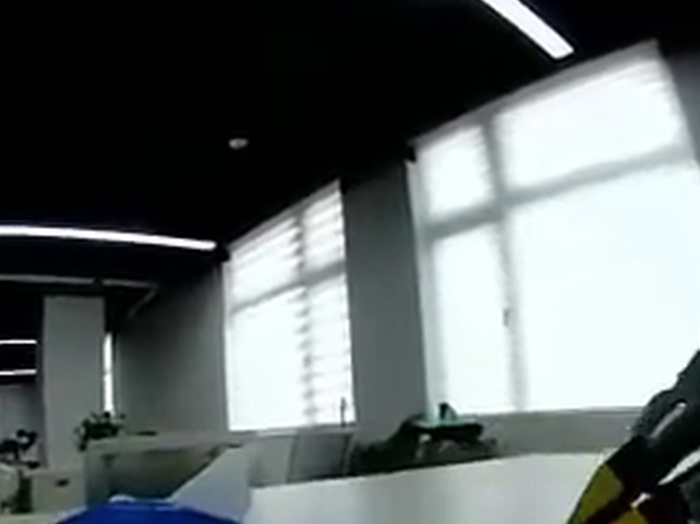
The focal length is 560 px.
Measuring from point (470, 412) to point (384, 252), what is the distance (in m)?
1.24

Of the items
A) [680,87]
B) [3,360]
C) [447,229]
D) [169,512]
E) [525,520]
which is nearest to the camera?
[169,512]

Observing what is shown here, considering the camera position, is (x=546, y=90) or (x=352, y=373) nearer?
(x=546, y=90)

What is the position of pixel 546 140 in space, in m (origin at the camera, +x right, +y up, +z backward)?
(1.090, 0.751, -3.003)

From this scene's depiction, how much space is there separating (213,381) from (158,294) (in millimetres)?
1384

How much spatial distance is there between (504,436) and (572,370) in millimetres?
530

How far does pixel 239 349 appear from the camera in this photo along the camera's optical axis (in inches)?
197.78

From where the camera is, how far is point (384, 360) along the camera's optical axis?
3.53 m

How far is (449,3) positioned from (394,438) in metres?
2.46

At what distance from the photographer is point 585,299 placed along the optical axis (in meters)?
2.62

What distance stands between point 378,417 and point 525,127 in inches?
80.54

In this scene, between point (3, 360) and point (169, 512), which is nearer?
point (169, 512)

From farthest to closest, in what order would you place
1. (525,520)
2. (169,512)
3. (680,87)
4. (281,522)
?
(680,87)
(281,522)
(525,520)
(169,512)

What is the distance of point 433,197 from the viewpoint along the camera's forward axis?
360.9 cm

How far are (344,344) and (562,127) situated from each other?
209.7 cm

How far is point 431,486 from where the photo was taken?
107.4 cm

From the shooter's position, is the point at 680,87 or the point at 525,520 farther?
the point at 680,87

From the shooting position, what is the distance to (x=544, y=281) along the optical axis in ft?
9.32

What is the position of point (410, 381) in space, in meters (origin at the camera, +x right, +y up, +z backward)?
(0.368, -0.722, -3.324)

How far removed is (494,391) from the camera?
292.5 cm

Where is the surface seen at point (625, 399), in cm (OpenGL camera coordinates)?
(129.7, -57.0, -232.8)

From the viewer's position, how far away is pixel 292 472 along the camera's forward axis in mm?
2641

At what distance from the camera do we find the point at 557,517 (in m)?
0.63
